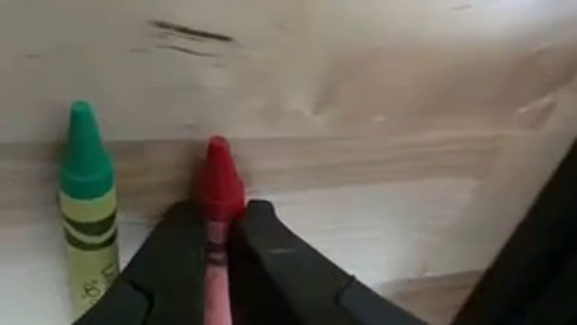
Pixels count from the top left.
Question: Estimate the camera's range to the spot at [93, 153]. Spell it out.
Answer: Eight centimetres

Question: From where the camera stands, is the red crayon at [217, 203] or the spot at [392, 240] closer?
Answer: The red crayon at [217, 203]

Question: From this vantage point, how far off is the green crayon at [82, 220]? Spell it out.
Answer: Nine centimetres

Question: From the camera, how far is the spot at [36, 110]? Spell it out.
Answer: Eight centimetres

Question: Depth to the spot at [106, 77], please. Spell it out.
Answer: Eight centimetres

